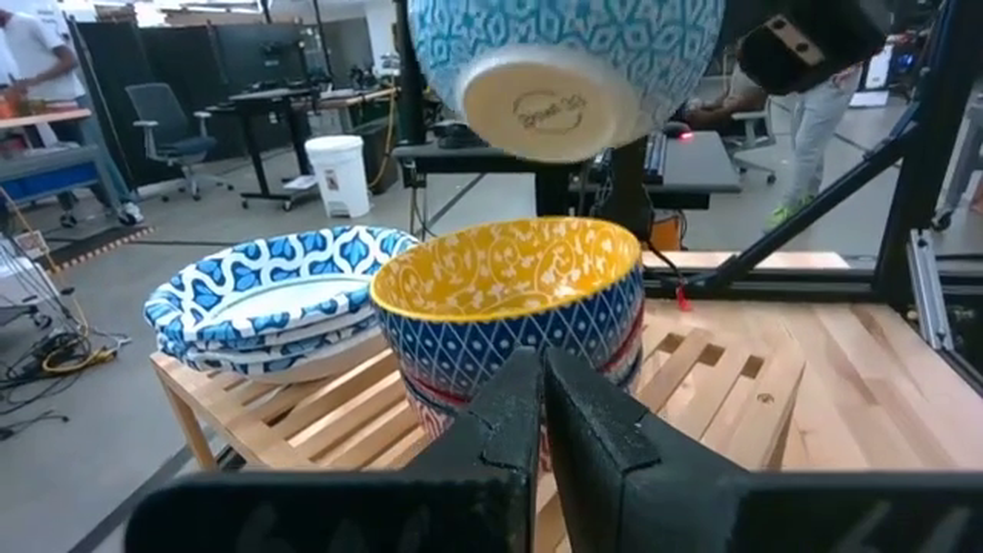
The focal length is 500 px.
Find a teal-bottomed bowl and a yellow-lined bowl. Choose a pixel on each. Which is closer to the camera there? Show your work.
Teal-bottomed bowl: pixel (561, 69), depth: about 14.9 cm
Yellow-lined bowl: pixel (507, 292), depth: about 28.2 cm
Comparison: 14.9 < 28.2
Closer to the camera: teal-bottomed bowl
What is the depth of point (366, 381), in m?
0.340
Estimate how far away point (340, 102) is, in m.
4.385
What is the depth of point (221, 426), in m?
0.313
